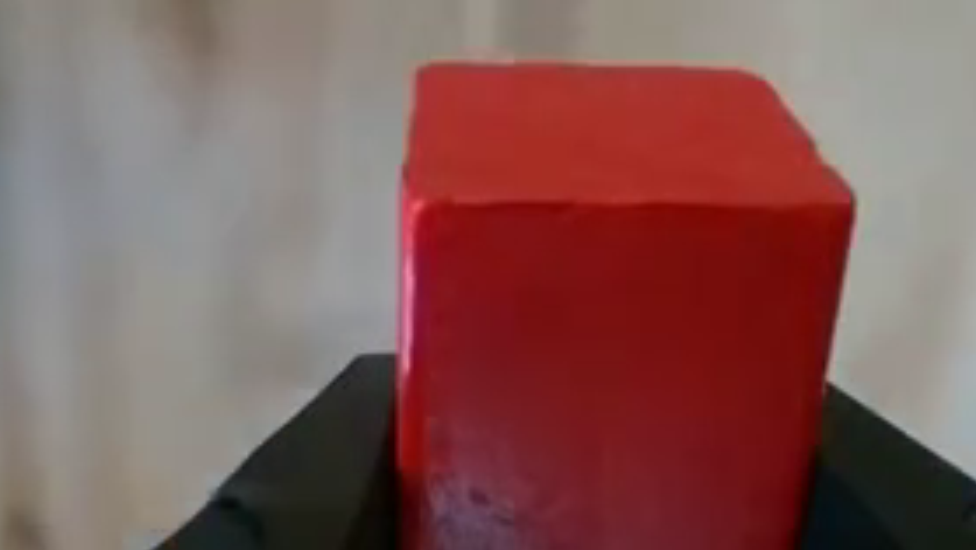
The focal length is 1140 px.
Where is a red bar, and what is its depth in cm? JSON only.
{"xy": [624, 201], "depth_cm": 7.0}
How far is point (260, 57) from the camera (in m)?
0.186
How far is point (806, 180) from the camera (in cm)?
7.4
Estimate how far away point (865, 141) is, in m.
0.195
